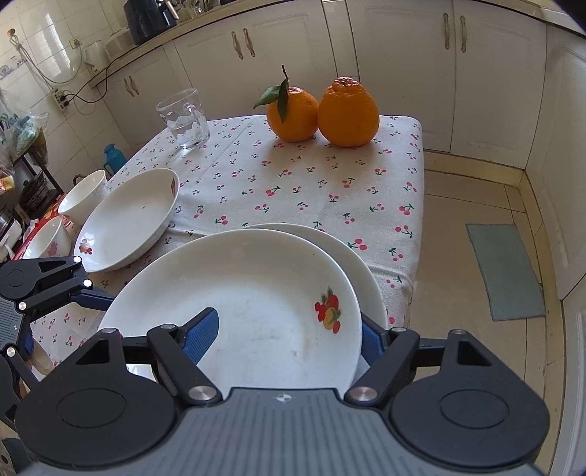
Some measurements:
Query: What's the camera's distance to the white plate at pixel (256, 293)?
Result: 169mm.
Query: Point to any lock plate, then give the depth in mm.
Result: The camera can't see the lock plate from here.
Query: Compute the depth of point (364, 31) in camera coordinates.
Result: 699mm.
